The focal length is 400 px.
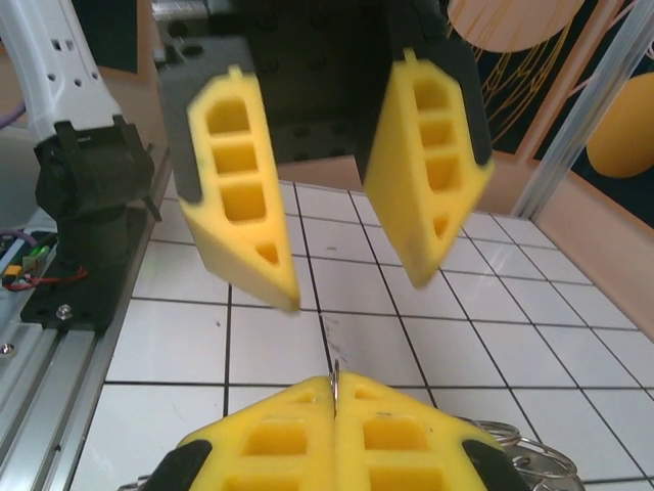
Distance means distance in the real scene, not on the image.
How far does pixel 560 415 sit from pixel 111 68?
74.7 cm

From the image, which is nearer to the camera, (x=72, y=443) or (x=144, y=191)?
(x=72, y=443)

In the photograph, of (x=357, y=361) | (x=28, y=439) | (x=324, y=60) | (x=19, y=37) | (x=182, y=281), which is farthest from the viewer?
(x=182, y=281)

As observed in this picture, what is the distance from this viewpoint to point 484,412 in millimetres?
401

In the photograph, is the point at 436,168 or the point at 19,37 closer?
the point at 436,168

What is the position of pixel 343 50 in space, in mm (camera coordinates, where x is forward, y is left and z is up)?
(133, -6, 66)

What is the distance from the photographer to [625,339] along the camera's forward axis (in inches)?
22.39

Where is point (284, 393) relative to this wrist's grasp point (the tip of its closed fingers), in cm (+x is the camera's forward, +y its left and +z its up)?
(-1.2, 1.1, 0.6)

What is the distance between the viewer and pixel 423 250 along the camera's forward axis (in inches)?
4.41

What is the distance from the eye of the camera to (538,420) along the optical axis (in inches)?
16.07

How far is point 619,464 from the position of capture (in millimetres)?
390

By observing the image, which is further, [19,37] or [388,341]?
[388,341]

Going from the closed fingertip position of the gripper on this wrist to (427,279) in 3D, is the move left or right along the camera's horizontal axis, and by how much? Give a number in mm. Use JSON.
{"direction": "right", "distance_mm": 26}

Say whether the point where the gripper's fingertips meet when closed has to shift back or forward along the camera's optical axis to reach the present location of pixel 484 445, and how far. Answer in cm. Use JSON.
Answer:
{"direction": "back", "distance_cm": 3.2}

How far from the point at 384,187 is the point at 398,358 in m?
0.327

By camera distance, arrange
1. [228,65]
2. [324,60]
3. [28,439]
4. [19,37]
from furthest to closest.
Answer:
[19,37] > [28,439] > [324,60] > [228,65]

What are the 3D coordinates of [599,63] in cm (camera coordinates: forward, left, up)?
(71.5, -48.8, 33.2)

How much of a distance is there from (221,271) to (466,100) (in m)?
0.087

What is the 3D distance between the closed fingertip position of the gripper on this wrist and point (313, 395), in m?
0.015

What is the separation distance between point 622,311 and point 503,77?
1.437ft

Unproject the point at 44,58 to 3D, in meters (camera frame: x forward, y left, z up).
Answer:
(0.314, 0.222, 0.150)

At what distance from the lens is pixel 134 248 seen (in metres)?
0.459

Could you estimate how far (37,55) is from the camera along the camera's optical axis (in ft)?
1.021

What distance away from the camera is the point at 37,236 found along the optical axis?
1.448ft

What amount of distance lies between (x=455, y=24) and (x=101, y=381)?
2.262ft

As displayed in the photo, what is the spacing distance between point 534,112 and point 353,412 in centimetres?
84.0

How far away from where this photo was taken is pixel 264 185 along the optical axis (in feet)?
0.343
